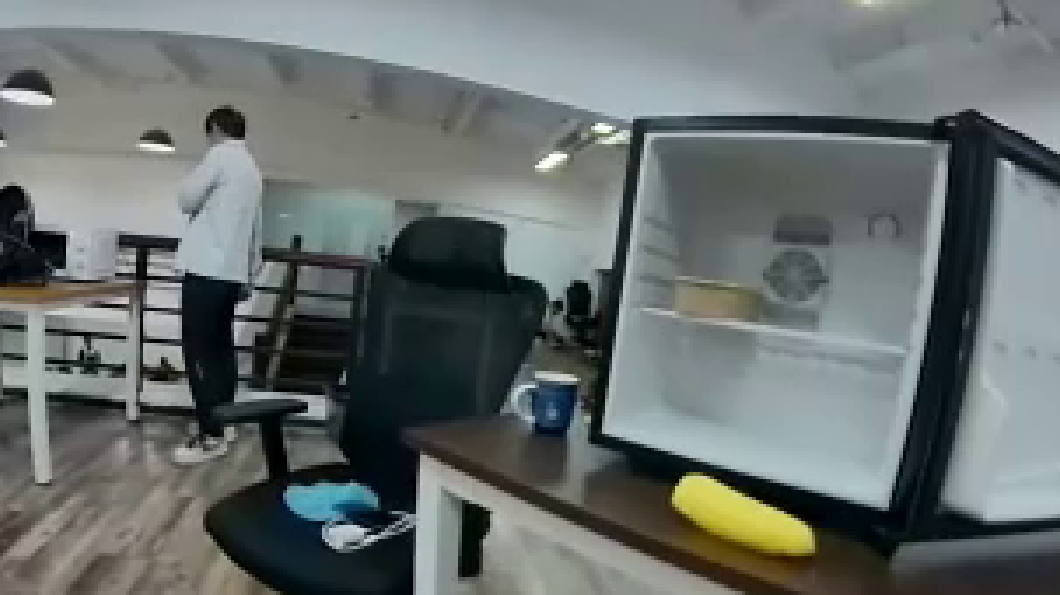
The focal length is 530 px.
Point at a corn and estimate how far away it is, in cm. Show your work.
Position in the image: (739, 512)
Endpoints: (678, 489), (810, 553)
Size in pixels = sqrt((810 - 678)^2 + (553 - 489)^2) = 147 px
Real size ≈ 15.4 cm
Depth = focal length * real size / size in pixels = 530 * 15.4 / 147 = 55.5 cm
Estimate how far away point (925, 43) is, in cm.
311.8
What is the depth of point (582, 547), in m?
0.594
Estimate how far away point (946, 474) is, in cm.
49.9
